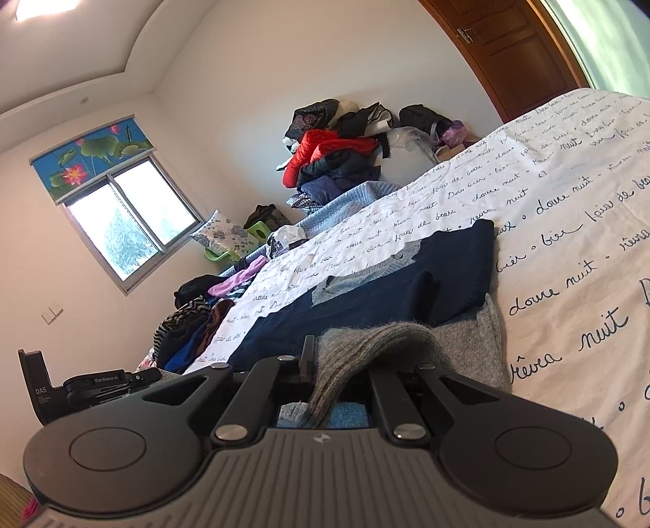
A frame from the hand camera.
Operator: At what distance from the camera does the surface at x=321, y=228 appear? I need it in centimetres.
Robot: Roughly 121.4 centimetres from the viewpoint.
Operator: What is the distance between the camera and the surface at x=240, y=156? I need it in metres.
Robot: Estimated at 2.894 metres.
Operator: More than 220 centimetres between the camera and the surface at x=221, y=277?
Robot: no
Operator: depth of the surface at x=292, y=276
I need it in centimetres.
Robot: 73.2 centimetres.
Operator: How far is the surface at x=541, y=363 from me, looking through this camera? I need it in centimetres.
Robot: I'd say 16.9 centimetres.
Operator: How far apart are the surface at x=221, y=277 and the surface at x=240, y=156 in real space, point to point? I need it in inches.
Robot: My estimate is 74.9 inches.
